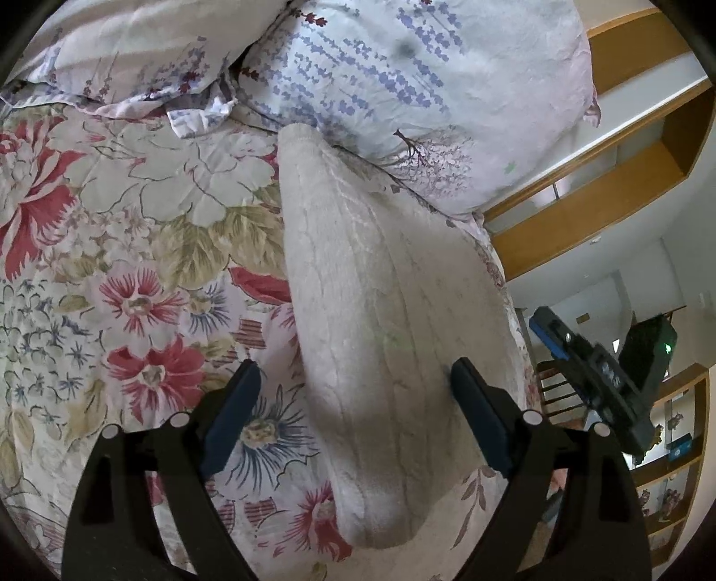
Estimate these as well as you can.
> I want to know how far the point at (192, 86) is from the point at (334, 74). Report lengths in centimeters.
11.1 centimeters
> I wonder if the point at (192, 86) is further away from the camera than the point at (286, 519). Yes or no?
Yes
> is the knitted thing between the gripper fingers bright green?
no, it's cream
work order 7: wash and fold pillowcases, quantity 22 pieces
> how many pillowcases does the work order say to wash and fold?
22 pieces
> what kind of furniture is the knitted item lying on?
a bed
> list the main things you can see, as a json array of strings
["knitted garment", "floral bedspread", "pillows", "gripper fingers", "wooden shelves"]
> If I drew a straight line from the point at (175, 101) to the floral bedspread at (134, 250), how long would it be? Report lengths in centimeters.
12.0 centimeters
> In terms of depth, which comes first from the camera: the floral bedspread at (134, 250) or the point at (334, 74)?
The floral bedspread at (134, 250)
